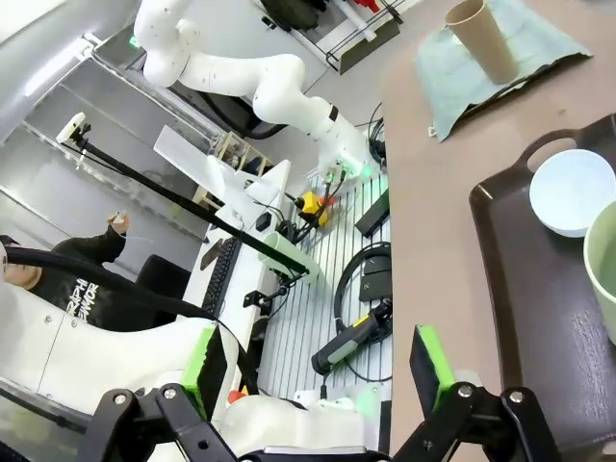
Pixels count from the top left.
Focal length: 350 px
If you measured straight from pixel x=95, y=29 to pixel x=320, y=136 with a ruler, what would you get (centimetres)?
~334.4cm

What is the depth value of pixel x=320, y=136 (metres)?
~0.955m

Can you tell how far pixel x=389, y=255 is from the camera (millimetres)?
~761mm

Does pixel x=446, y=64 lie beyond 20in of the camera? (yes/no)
yes

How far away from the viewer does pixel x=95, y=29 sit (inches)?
~102.7in

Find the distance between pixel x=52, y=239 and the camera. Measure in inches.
~87.2in

